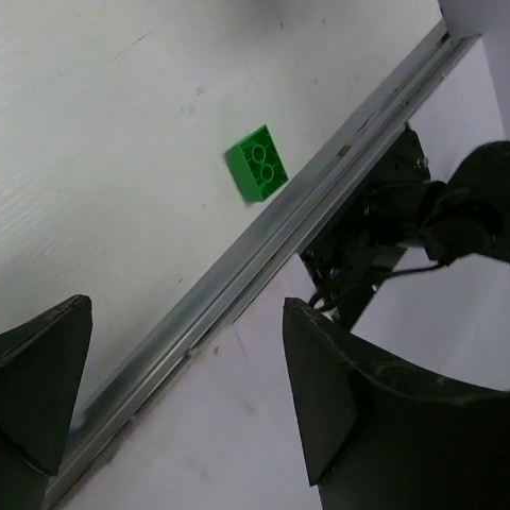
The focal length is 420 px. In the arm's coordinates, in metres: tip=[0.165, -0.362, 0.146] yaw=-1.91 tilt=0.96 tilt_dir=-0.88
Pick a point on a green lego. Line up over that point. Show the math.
Green lego: at (256, 162)
Spot straight below the gripper: (66, 268)
Offset right in the picture ~ 0.133 m
Offset up in the picture ~ 0.071 m
Picture right, in the arm's axes = (cos(yaw), sin(yaw)) = (cos(-1.91), sin(-1.91)) = (-0.333, -0.943)
Picture up, in the arm's axes = (-sin(yaw), cos(yaw)) = (0.943, -0.333)
Move = offset right * picture right + offset up * picture up = 0.133 * (-0.333, -0.943) + 0.071 * (0.943, -0.333) = (0.023, -0.149) m
New position = tip + move = (0.165, -0.362) + (0.023, -0.149) = (0.188, -0.511) m
Length of the move = sqrt(0.023**2 + (-0.149)**2) = 0.151 m
Lined up before the move (within 0.02 m)? 0.151 >= 0.02, so no
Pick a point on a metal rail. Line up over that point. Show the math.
Metal rail: at (293, 207)
Spot straight below the gripper: (66, 268)
Offset right in the picture ~ 0.197 m
Offset up in the picture ~ 0.039 m
Picture right, in the arm's axes = (cos(yaw), sin(yaw)) = (cos(-1.91), sin(-1.91)) = (-0.333, -0.943)
Picture up, in the arm's axes = (-sin(yaw), cos(yaw)) = (0.943, -0.333)
Move = offset right * picture right + offset up * picture up = 0.197 * (-0.333, -0.943) + 0.039 * (0.943, -0.333) = (-0.029, -0.199) m
New position = tip + move = (0.165, -0.362) + (-0.029, -0.199) = (0.136, -0.561) m
Length of the move = sqrt((-0.029)**2 + (-0.199)**2) = 0.201 m
Lined up before the move (within 0.02 m)? 0.201 >= 0.02, so no
